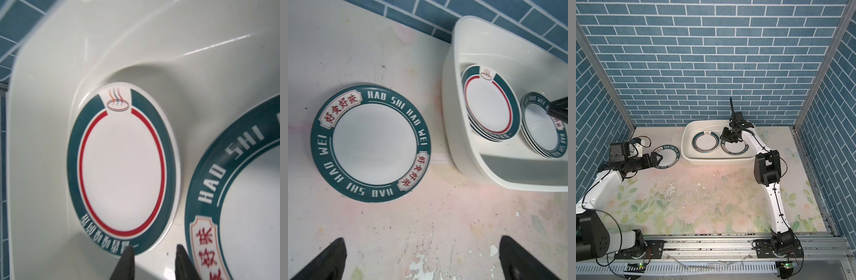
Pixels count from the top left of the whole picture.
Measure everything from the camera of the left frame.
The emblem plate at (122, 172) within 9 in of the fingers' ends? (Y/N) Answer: Y
